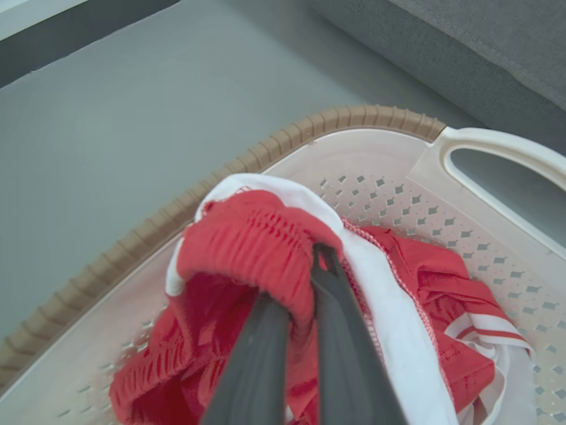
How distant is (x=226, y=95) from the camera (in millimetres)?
333

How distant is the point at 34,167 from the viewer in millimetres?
277

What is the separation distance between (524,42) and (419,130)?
0.150 metres

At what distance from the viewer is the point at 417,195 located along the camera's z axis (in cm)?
18.1

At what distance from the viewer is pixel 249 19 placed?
387mm

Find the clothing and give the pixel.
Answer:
(253, 242)

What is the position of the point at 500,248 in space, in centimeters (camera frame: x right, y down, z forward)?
(13.3, 2.2, 16.2)

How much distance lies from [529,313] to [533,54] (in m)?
0.197

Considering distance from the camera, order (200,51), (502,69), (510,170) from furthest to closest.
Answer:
1. (200,51)
2. (510,170)
3. (502,69)

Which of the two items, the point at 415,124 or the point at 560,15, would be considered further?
the point at 560,15

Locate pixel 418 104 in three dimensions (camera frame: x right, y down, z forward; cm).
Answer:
(16.9, -13.5, 34.5)

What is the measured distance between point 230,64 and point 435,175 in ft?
0.950

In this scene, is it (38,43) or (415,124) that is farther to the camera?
(38,43)

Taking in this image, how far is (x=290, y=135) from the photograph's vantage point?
150mm

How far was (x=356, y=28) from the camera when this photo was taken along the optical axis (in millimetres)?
317

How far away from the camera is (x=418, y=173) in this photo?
170mm

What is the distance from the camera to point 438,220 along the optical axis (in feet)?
0.601

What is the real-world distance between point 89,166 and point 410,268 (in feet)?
0.981
